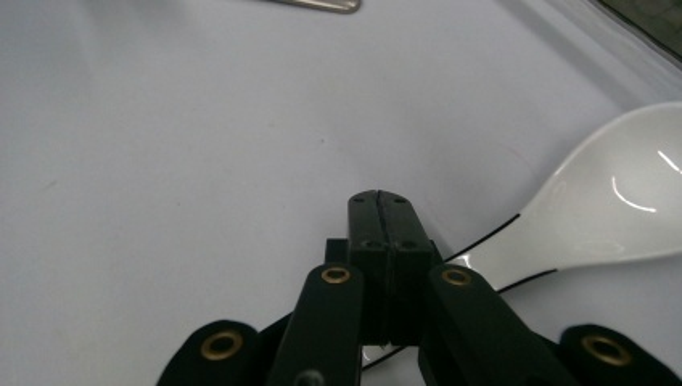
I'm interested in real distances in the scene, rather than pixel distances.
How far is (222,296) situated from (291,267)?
24 millimetres

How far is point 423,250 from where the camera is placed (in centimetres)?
7.2

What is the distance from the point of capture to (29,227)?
0.13m

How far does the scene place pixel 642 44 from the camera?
13.7 cm

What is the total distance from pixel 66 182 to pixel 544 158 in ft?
0.59

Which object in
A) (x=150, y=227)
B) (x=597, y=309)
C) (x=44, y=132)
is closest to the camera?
(x=597, y=309)

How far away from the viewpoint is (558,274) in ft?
0.35

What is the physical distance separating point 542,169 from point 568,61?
5.1 cm

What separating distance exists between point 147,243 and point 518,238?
4.83 inches

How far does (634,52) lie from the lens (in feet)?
0.45

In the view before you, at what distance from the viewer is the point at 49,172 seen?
13.9 cm

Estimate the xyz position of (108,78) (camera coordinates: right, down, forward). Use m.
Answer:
(-0.105, -0.052, 0.157)

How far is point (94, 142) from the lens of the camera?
143 millimetres

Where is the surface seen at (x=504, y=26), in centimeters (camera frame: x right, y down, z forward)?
(7.0, -7.1, 14.8)

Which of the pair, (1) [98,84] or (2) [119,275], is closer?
(2) [119,275]

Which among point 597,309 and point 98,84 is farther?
point 98,84

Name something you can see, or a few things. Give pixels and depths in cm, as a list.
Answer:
- white ceramic soup spoon (597, 211): 11.0 cm

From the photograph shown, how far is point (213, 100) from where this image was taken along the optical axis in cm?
14.6
